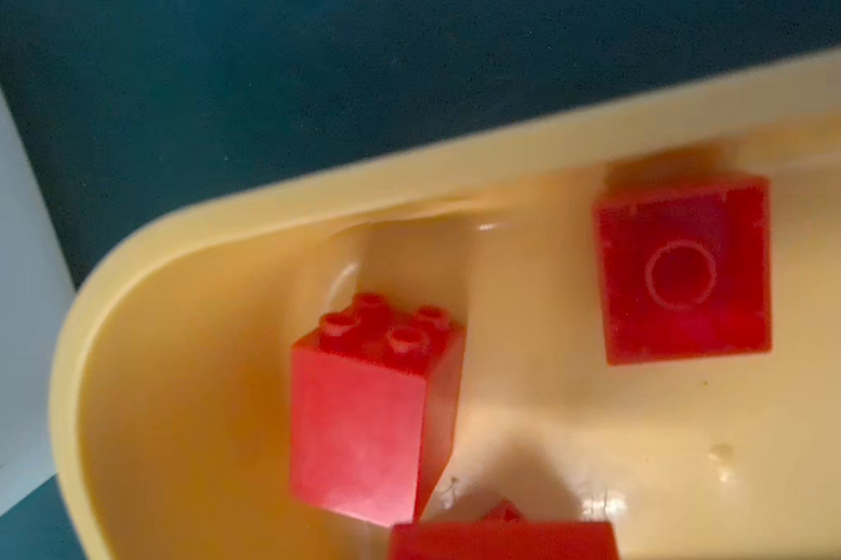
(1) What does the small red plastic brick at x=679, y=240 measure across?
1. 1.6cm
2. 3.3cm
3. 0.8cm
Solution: 2
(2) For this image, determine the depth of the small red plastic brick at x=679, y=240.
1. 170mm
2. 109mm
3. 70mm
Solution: 2
